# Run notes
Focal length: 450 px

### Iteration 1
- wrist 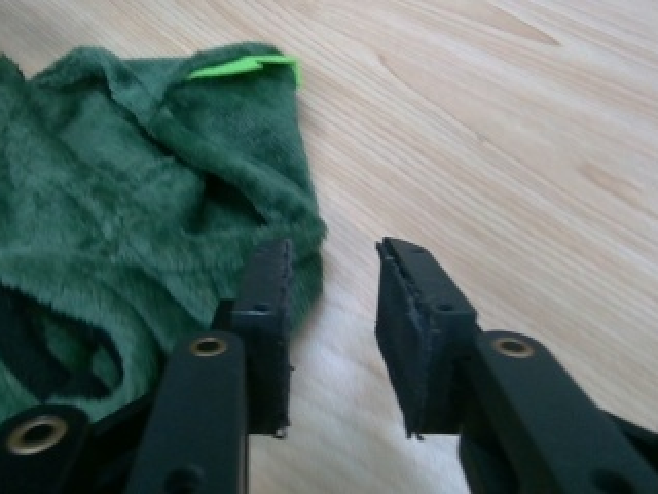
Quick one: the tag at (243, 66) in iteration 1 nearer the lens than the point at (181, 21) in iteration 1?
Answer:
Yep

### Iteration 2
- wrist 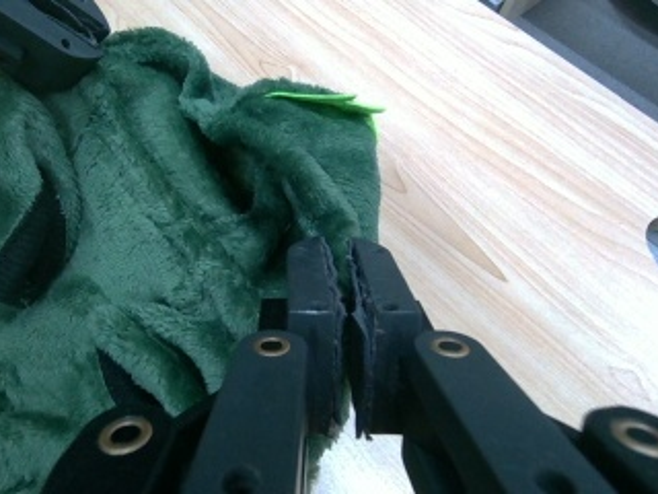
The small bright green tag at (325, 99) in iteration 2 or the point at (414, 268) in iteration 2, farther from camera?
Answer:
Looking at the small bright green tag at (325, 99) in iteration 2 and the point at (414, 268) in iteration 2, the one further back is the point at (414, 268) in iteration 2.

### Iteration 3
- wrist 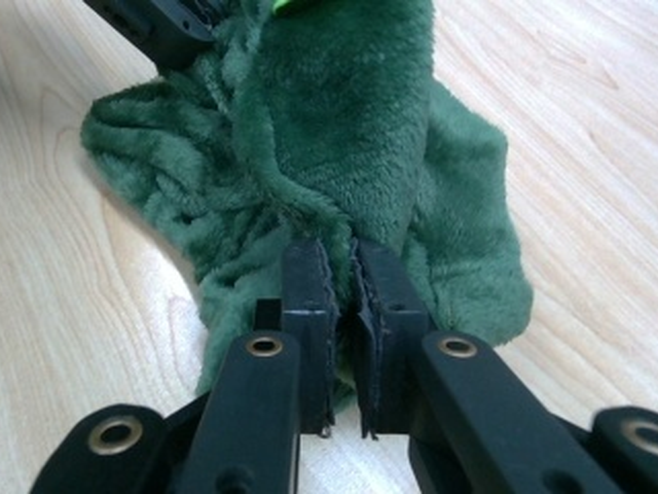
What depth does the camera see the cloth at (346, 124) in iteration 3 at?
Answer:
The image puts the cloth at (346, 124) in iteration 3 at a depth of 4.3 in.

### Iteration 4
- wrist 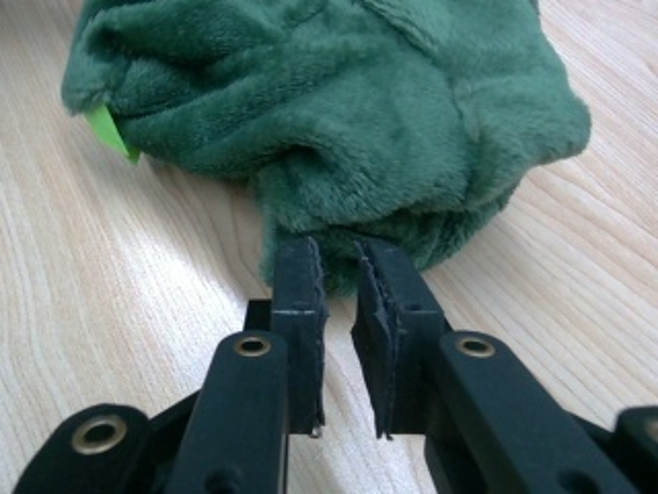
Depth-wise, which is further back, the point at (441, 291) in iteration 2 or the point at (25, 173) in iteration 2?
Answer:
Of the point at (441, 291) in iteration 2 and the point at (25, 173) in iteration 2, the one farther from the camera is the point at (441, 291) in iteration 2.
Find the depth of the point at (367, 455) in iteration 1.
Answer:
The camera sees the point at (367, 455) in iteration 1 at a depth of 4.9 in.
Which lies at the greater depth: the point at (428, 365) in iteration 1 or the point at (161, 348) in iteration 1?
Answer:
Of the two, the point at (428, 365) in iteration 1 and the point at (161, 348) in iteration 1, the farther is the point at (161, 348) in iteration 1.
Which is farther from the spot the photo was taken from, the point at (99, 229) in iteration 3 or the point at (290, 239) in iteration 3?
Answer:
Depth comparison of the point at (99, 229) in iteration 3 and the point at (290, 239) in iteration 3: the farther is the point at (99, 229) in iteration 3.
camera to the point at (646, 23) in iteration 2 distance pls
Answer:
The distance between the lens and the point at (646, 23) in iteration 2 is 54.8 in.
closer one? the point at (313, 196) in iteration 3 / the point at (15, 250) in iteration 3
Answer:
When the point at (313, 196) in iteration 3 and the point at (15, 250) in iteration 3 are compared by distance to the camera, the closer is the point at (313, 196) in iteration 3.
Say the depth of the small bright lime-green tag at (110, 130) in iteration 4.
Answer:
The small bright lime-green tag at (110, 130) in iteration 4 appears at a camera distance of 5.2 in.
